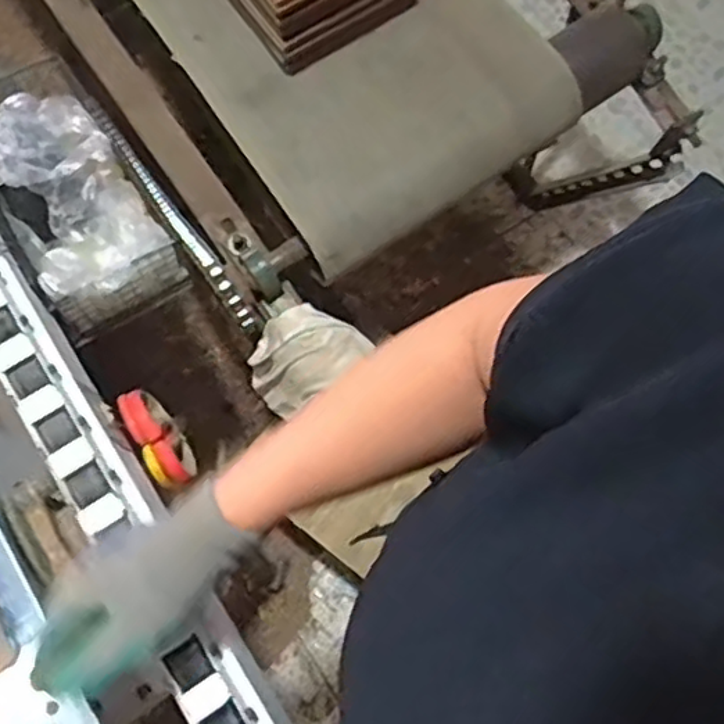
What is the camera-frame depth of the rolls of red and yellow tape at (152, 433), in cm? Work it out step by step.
Edge pixels: (132, 390), (182, 486)
Actual size across the view ≈ 10.3 cm
Apparent size = √((182 − 132)² + (486 − 390)²) = 108 px
Focal length ≈ 770 px
Depth = focal length × actual size / apparent size = 770 × 10.3 / 108 = 73.4 cm
